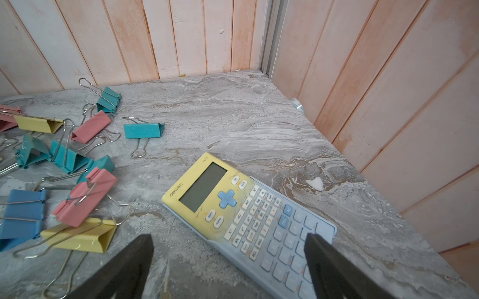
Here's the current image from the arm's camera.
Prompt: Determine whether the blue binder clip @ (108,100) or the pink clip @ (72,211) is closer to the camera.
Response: the pink clip

